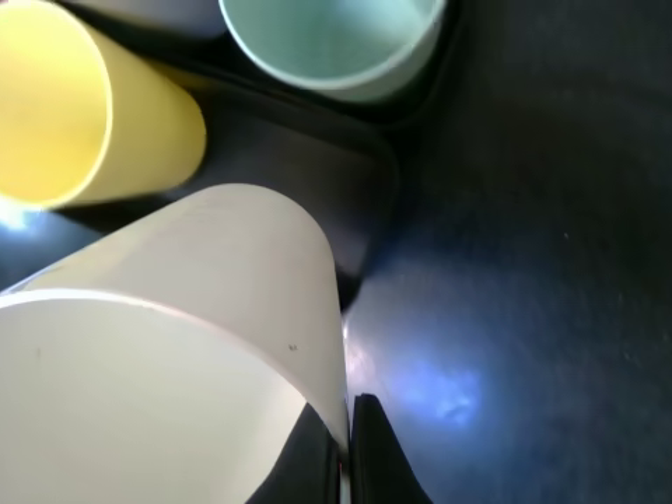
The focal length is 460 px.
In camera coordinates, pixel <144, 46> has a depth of 8.5 inches.
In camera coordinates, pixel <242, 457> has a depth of 4.5 inches.
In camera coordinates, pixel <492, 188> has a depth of 8.2 inches.
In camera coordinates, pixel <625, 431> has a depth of 8.1 inches.
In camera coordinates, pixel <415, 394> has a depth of 8.9 inches.
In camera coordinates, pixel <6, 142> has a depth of 7.1 inches.
